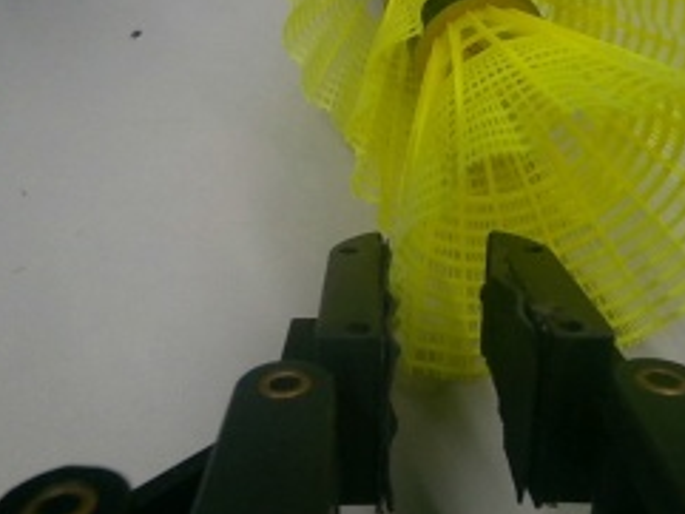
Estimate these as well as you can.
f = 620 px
[request] Between the spot at (325, 390) and the spot at (32, 49), how far is it? Report lengths in inches. No need to be exact.
[reply] It comes to 6 inches.
[request] Find the real distance, not the image one, between the spot at (541, 310) and the spot at (399, 407). Report lengths in inches. No need to be exact.
[reply] Approximately 2 inches.
[request] Estimate how far from the lens the spot at (32, 49) is. Report lengths in inches. No need to be exact.
[reply] Approximately 6 inches.
[request] Camera-to-spot at (541, 310) range? Report lengths in inches. No need to be exact.
[reply] Its depth is about 3 inches.
[request] am i right that the spot at (675, 288) is further from camera than the spot at (325, 390)
[reply] yep
[request] Roughly how far is the spot at (675, 288) from the spot at (217, 339) in the actual scene? Report lengths in inches. No need to be exact.
[reply] The distance is about 3 inches.
[request] Pick the nearer of the spot at (206, 157) and the spot at (217, 339).
[reply] Closer: the spot at (217, 339)
[request] How far is the spot at (399, 407) from where the picture was taken? Report lengths in inches. No need to be exact.
[reply] Maybe 4 inches.
